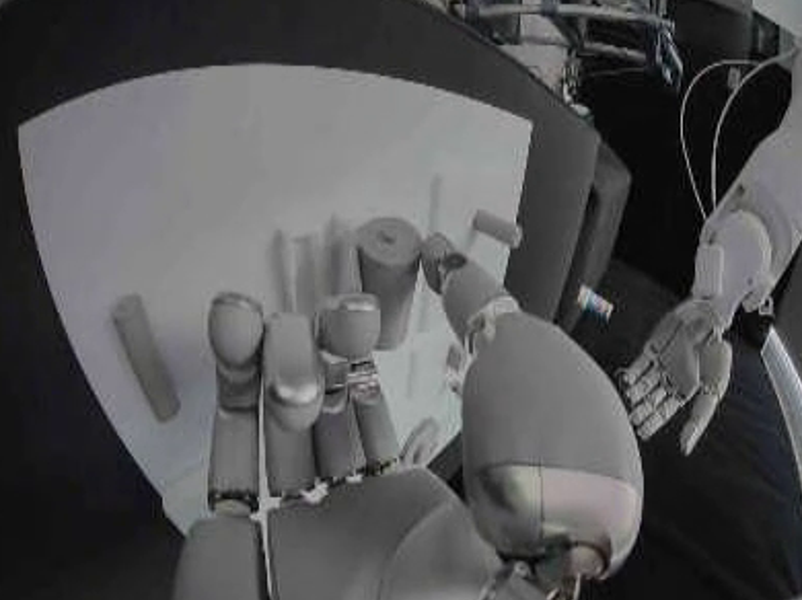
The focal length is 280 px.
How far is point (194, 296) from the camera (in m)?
0.11
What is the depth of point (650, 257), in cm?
222.2
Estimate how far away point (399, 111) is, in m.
0.15
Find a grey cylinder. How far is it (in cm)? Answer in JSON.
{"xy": [387, 245], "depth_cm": 14.3}
